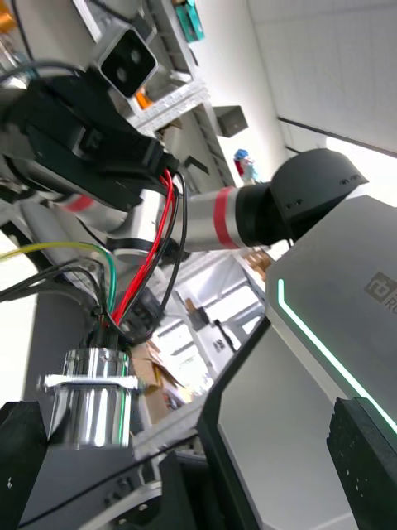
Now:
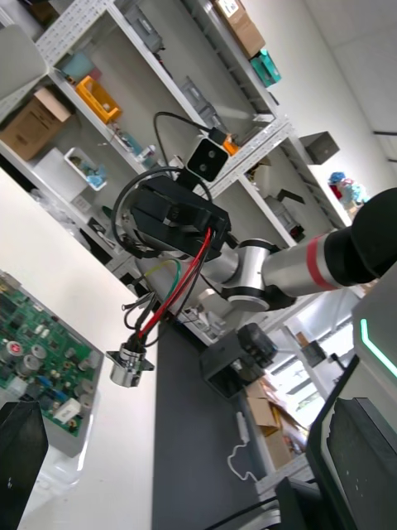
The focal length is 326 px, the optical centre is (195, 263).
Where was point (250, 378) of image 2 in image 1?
[136, 340]
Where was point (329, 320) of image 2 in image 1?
[216, 289]
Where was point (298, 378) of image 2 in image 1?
[182, 340]
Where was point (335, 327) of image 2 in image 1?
[220, 295]
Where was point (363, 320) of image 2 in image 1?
[280, 280]
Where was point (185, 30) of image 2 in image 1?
out of view
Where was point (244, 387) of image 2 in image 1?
[129, 349]
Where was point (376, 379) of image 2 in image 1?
[288, 342]
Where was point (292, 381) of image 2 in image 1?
[176, 343]
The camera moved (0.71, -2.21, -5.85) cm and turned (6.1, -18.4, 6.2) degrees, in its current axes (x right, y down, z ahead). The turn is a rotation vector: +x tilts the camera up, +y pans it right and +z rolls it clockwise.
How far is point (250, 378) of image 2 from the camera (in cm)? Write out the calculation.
In image 1: (136, 340)
Lens distortion: small
Without the rotation = (136, 340) rotated by (-6.1, 18.4, -6.2) degrees = (252, 378)
Disparity in x = 252 - 250 = 2 px, too small to triangulate
Depth ≈ 323.6 cm
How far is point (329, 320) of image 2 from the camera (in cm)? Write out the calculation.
In image 1: (216, 289)
Lens distortion: small
Without the rotation = (216, 289) rotated by (-6.1, 18.4, -6.2) degrees = (333, 319)
Disparity in x = 333 - 329 = 4 px, too small to triangulate
Depth ≈ 348.3 cm
